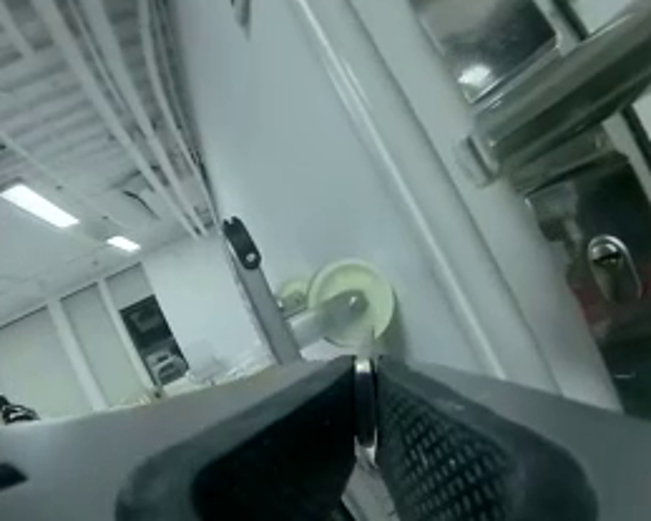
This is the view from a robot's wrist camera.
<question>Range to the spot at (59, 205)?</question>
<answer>289.4 centimeters</answer>
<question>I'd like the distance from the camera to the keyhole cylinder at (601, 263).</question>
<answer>15.2 centimeters</answer>
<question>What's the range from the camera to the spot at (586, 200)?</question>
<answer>14.3 centimeters</answer>
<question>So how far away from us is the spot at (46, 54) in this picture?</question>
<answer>148.1 centimeters</answer>
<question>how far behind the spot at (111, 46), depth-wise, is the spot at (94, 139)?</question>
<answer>116.0 centimeters</answer>
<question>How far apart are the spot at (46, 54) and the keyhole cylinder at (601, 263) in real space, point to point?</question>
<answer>222.4 centimeters</answer>
